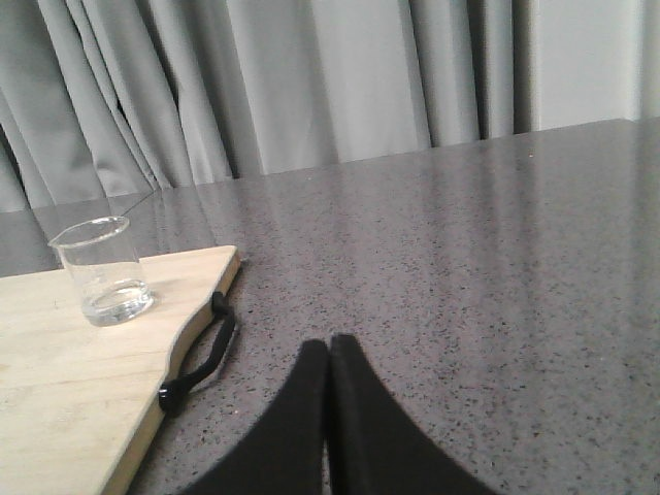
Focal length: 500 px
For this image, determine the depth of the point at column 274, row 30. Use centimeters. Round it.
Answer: about 69 centimeters
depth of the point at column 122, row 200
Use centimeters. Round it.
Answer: about 75 centimeters
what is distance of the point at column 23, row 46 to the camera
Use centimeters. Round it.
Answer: about 71 centimeters
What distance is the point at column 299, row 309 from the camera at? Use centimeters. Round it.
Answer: about 35 centimeters
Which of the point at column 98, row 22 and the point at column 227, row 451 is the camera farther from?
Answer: the point at column 98, row 22
